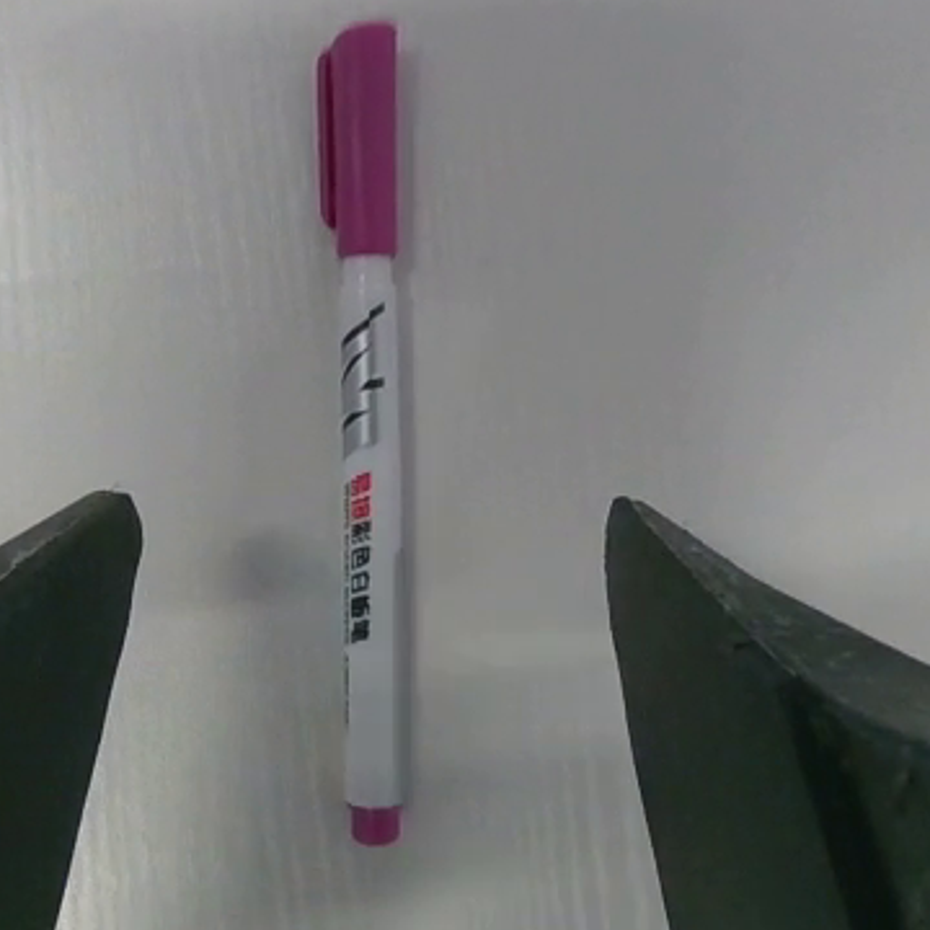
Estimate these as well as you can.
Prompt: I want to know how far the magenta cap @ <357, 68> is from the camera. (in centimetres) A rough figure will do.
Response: 18 centimetres

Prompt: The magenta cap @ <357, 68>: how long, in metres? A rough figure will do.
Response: 0.04 metres

